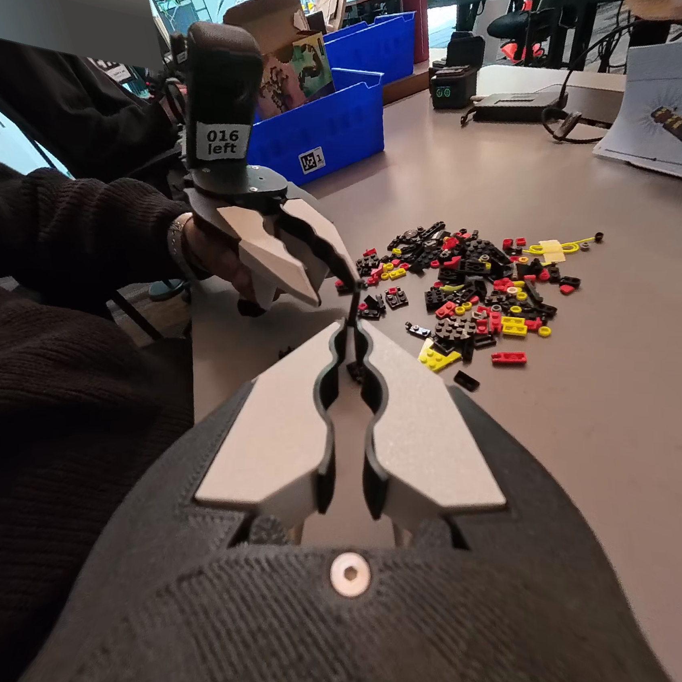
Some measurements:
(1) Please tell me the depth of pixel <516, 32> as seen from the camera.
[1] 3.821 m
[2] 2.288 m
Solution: 2
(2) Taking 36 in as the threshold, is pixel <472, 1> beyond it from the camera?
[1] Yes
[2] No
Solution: 1
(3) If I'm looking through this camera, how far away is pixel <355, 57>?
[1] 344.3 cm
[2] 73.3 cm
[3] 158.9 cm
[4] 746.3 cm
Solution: 2
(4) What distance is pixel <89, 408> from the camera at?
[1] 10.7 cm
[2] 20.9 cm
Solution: 2
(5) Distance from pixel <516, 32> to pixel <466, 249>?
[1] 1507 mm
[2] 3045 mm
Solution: 2
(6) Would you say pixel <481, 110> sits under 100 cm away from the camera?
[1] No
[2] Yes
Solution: 2
